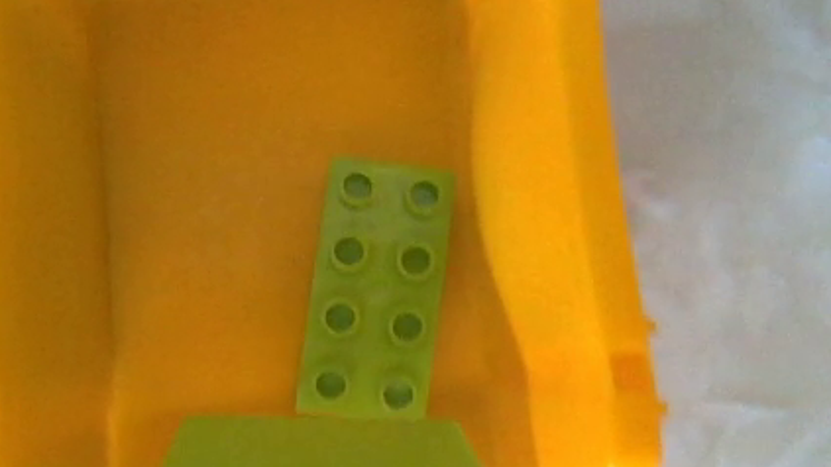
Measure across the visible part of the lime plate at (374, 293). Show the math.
Physical size ≈ 3.1 cm
Opposite edges: (312, 283), (441, 301)
Apparent size = √((441 - 312)² + (301 - 283)²) = 130 px
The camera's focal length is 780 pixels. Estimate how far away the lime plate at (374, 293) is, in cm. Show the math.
Distance = focal length × physical size / apparent size = 780 × 3.1 / 130 = 18.6 cm
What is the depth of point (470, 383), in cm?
20.5
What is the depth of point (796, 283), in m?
0.211
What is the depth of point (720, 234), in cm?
21.2
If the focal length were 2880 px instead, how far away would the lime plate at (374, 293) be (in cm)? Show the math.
Distance = focal length × physical size / apparent size = 2880 × 3.1 / 130 = 68.7 cm
